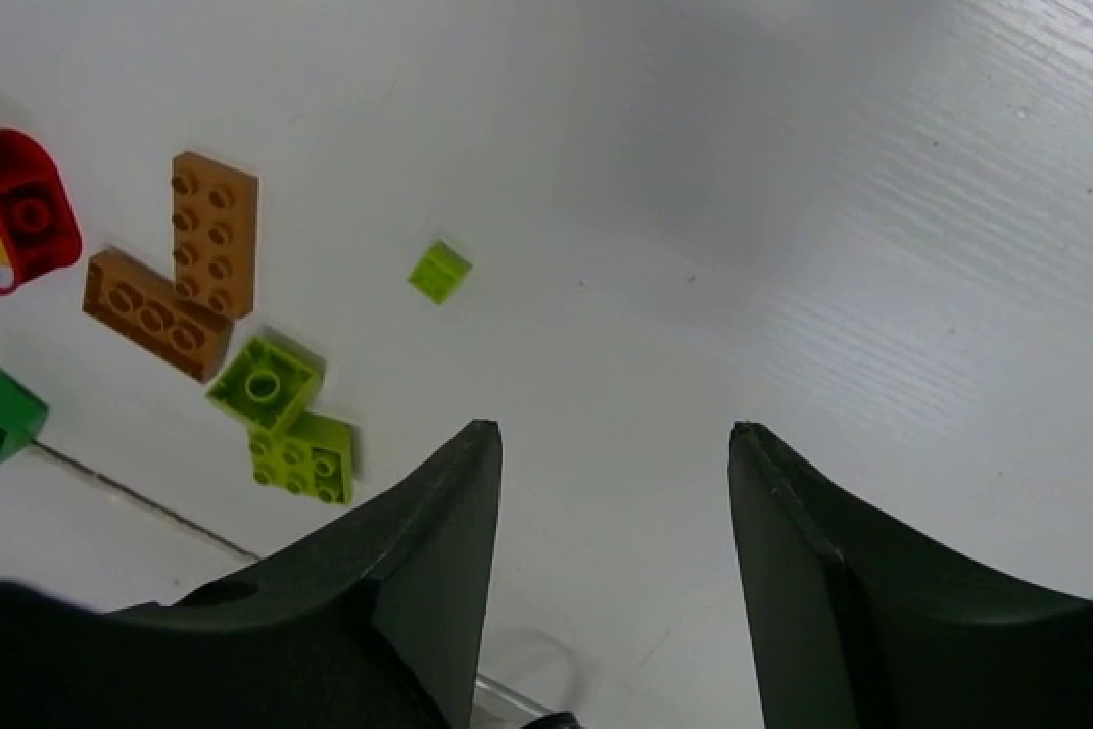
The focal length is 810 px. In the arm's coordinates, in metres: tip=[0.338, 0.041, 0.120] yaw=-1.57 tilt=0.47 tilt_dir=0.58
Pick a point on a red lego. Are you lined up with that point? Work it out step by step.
Red lego: at (21, 235)
Spot straight below the gripper: (726, 208)
Offset right in the picture ~ -0.287 m
Offset up in the picture ~ -0.028 m
Picture right, in the arm's axes = (cos(yaw), sin(yaw)) = (cos(-1.57), sin(-1.57)) = (0.001, -1.000)
Picture up, in the arm's axes = (-sin(yaw), cos(yaw)) = (1.000, 0.001)
Move = offset right * picture right + offset up * picture up = -0.287 * (0.001, -1.000) + (-0.028) * (1.000, 0.001) = (-0.028, 0.287) m
Target = tip + move = (0.338, 0.041) + (-0.028, 0.287) = (0.310, 0.328) m
Distance to move = sqrt((-0.028)**2 + 0.287**2) = 0.288 m
Lined up (within 0.02 m)? 0.288 >= 0.02, so no
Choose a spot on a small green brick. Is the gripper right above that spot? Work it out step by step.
Small green brick: at (311, 460)
Spot straight below the gripper: (726, 208)
Offset right in the picture ~ -0.173 m
Offset up in the picture ~ -0.124 m
Picture right, in the arm's axes = (cos(yaw), sin(yaw)) = (cos(-1.57), sin(-1.57)) = (0.001, -1.000)
Picture up, in the arm's axes = (-sin(yaw), cos(yaw)) = (1.000, 0.001)
Move = offset right * picture right + offset up * picture up = -0.173 * (0.001, -1.000) + (-0.124) * (1.000, 0.001) = (-0.124, 0.173) m
Target = tip + move = (0.338, 0.041) + (-0.124, 0.173) = (0.214, 0.214) m
Distance to move = sqrt((-0.124)**2 + 0.173**2) = 0.213 m
Lined up (within 0.02 m)? 0.213 >= 0.02, so no
